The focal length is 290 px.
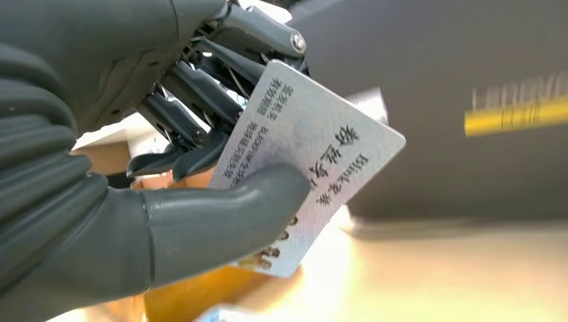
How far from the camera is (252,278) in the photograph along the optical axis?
256 mm

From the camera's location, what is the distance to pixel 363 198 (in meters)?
0.32
